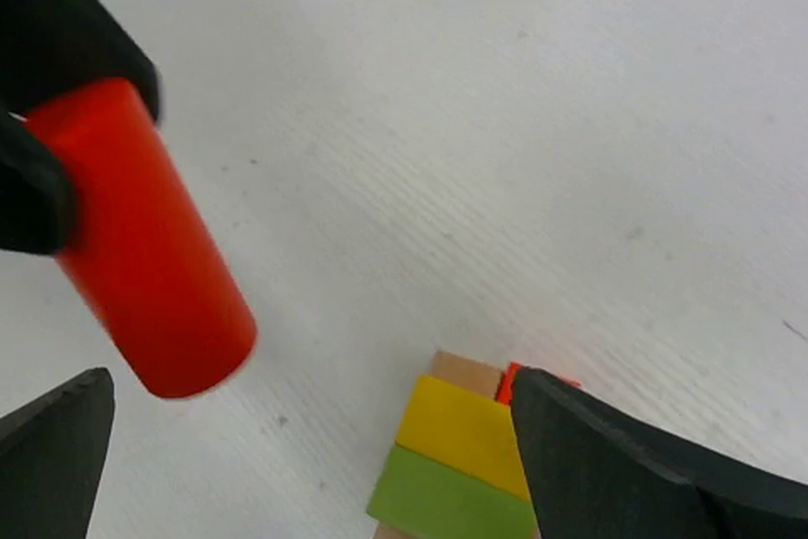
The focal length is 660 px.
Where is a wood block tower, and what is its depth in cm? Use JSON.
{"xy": [461, 489], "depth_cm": 20.4}
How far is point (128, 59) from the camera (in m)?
0.097
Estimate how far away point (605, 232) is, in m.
0.252
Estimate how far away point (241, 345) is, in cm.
10.8
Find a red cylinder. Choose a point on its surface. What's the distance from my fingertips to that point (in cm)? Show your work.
Where the fingertips would meet: at (316, 368), depth ≈ 14.9 cm
Red cylinder: at (141, 254), depth ≈ 9.8 cm
Forward = object depth - fingertip depth = 9.8 - 14.9 = -5.1 cm
Right of the fingertips ≈ -2.5 cm
Down from the fingertips ≈ -2.3 cm
Straight-line distance = √(forward² + right² + down²) = √((-5.1)² + (-2.5)² + (-2.3)²) = 6.1 cm
